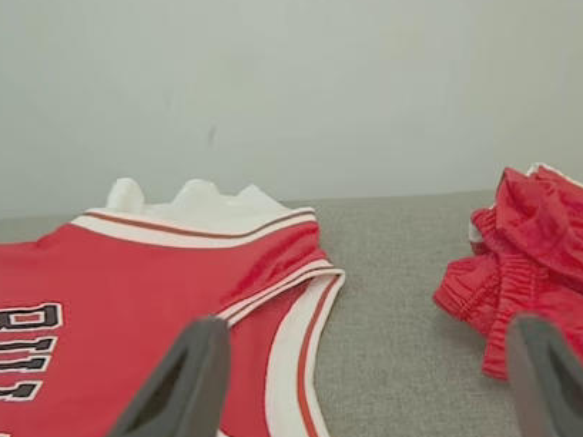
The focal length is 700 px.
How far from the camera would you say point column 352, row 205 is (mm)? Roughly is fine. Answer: Roughly 470 millimetres.
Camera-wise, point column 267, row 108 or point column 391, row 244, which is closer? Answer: Point column 391, row 244, by the look of it.
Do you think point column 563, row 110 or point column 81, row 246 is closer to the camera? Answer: That would be point column 81, row 246.
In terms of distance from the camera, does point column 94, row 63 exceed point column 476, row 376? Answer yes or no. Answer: yes
